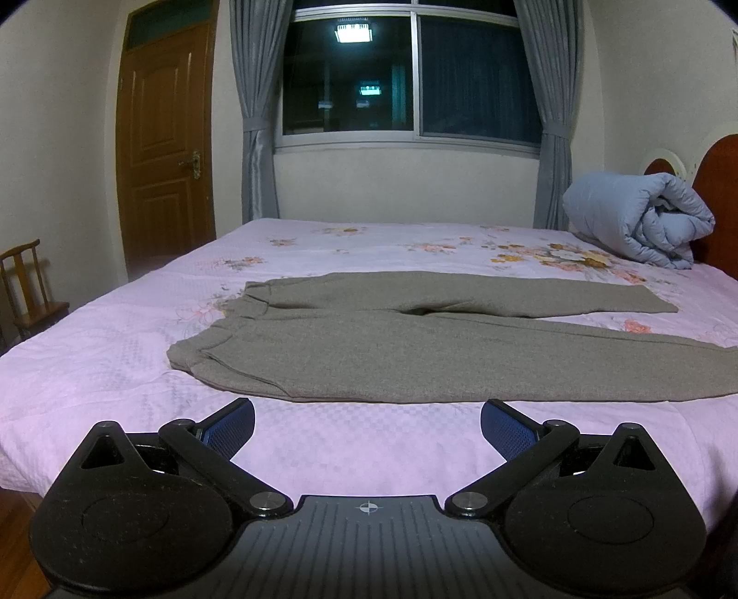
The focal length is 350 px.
Tell me the distance from the viewpoint to pixel (631, 135). [cm]
Maybe 129 cm.
Quick one: pixel (451, 427) or pixel (331, 228), which is farther out from the camera?
Pixel (331, 228) is further.
Seen from the camera, which is farther off, pixel (473, 174) or pixel (159, 326)?
Farther: pixel (473, 174)
